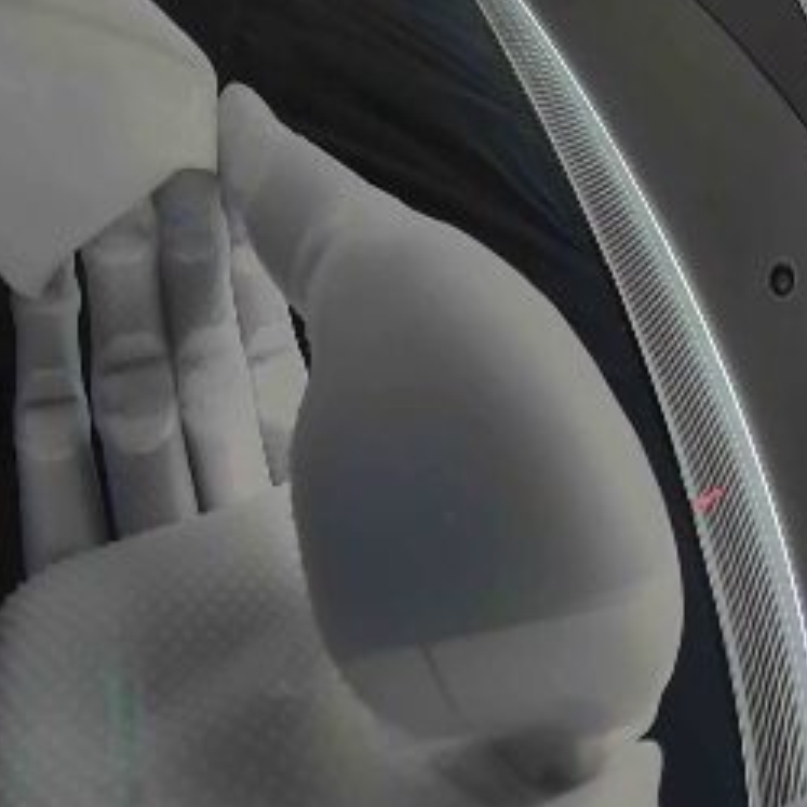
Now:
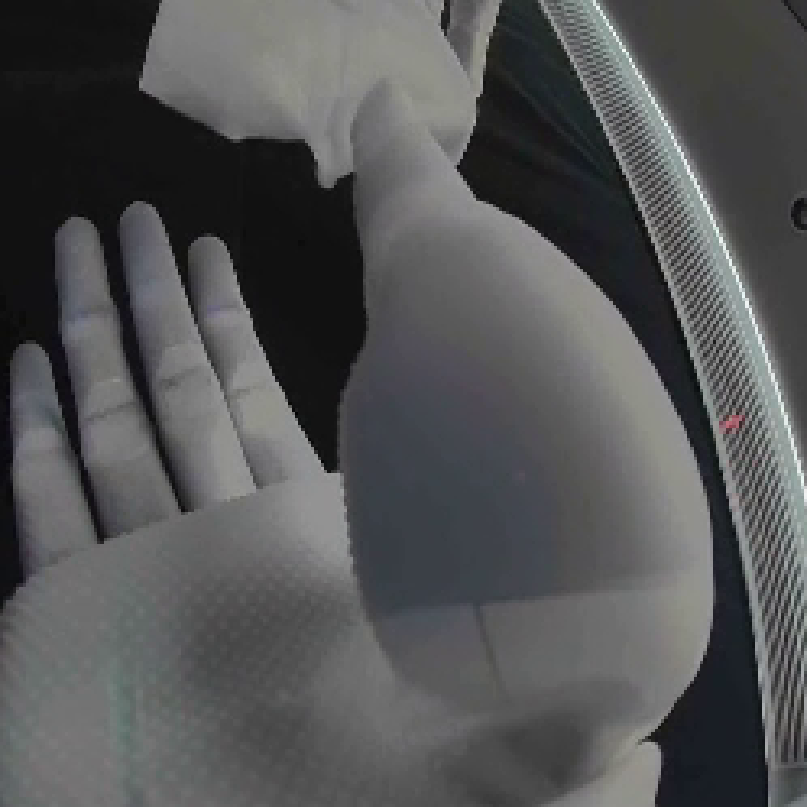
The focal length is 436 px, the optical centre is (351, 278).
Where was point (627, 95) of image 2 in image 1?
[602, 167]
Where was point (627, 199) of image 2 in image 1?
[602, 272]
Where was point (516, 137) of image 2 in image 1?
[495, 212]
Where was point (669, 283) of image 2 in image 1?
[645, 356]
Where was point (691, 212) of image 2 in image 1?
[668, 283]
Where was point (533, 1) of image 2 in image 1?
[510, 74]
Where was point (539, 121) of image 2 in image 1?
[513, 194]
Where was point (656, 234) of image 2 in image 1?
[632, 307]
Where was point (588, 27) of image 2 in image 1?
[564, 100]
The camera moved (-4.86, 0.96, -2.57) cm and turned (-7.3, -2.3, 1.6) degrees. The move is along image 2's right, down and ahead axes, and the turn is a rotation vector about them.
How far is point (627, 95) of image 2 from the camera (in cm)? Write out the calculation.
In image 1: (602, 167)
Lens distortion: too large to triangulate
Depth ~ 149.6 cm
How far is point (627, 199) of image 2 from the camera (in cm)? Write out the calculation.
In image 1: (602, 272)
Lens distortion: too large to triangulate
Depth ~ 147.1 cm
